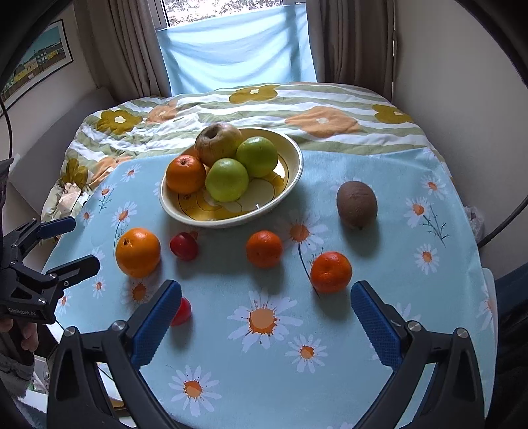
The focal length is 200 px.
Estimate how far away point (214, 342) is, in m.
0.167
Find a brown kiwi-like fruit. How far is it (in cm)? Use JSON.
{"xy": [356, 201], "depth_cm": 19.8}
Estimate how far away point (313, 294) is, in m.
0.185
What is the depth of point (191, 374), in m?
0.148
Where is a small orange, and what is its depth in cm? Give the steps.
Pixel: (263, 246)
Edge pixels: (264, 230), (264, 268)
Size in pixels = 268 - 230 = 38 px
Real size ≈ 3.6 cm
Distance = focal length × real size / size in pixels = 200 × 3.6 / 38 = 18.9 cm
